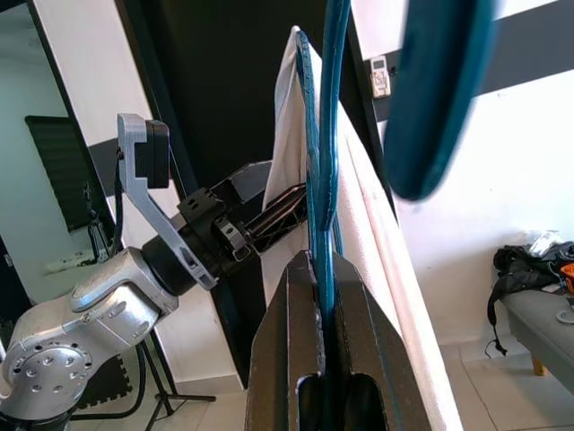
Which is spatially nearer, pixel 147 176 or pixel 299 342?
pixel 299 342

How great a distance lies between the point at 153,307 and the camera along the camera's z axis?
252 mm

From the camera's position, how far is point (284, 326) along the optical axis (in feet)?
0.232

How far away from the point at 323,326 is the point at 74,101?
55.03 inches

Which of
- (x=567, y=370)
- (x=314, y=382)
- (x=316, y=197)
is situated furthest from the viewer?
(x=567, y=370)

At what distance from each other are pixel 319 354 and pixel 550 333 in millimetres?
1123

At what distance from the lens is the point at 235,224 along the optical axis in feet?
0.742

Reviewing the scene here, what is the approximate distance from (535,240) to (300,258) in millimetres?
1282

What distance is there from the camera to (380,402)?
6.0 cm

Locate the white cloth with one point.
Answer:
(377,233)

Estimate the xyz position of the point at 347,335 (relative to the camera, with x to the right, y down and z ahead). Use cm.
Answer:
(1.2, 2.4, 6.9)

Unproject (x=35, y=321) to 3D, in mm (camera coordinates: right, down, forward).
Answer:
(-166, 75, 239)

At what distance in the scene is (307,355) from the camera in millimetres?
65

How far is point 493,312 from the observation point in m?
1.111

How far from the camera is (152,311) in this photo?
0.826 ft

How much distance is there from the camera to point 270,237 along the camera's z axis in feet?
0.705

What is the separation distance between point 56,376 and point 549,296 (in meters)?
1.176

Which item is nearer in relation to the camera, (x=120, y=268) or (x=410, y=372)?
(x=410, y=372)
